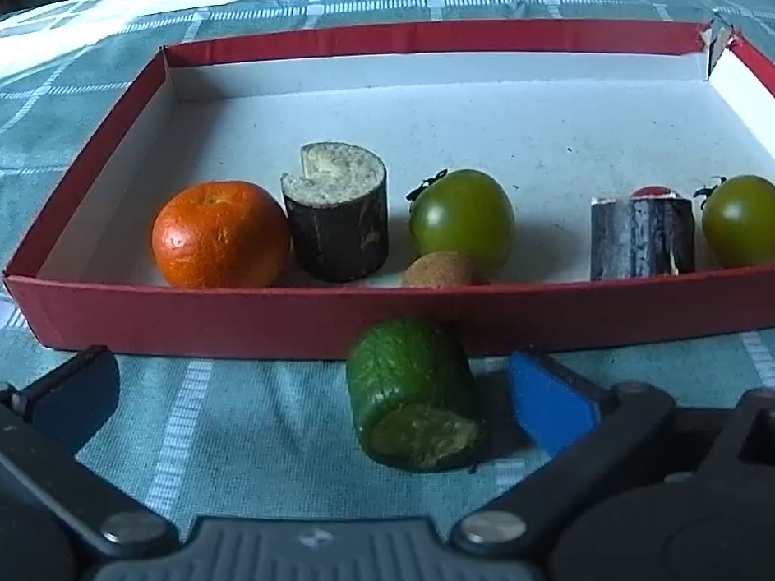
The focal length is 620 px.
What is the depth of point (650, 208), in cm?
15.6
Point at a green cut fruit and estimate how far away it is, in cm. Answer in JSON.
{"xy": [407, 371], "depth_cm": 14.0}
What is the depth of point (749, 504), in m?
0.053
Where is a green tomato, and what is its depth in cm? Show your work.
Pixel: (462, 211)
Edges: (412, 202), (513, 229)
Apparent span = √((513 − 412)² + (229 − 202)²) = 105 px
Physical span ≈ 3.3 cm
Depth = focal length × physical span / apparent span = 620 × 3.3 / 105 = 19.5 cm
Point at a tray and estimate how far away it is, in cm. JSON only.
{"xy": [571, 111], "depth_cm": 27.9}
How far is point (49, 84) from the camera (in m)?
0.396
